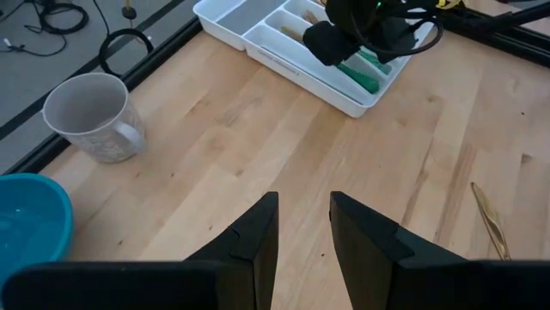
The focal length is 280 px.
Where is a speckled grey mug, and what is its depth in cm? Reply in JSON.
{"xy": [90, 114], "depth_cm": 41.1}
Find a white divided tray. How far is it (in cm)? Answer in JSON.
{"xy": [254, 33], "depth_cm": 51.6}
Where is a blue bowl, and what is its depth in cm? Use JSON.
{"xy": [35, 202], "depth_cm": 34.7}
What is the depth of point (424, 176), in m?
0.429
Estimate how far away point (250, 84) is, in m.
0.504
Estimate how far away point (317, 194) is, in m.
0.409
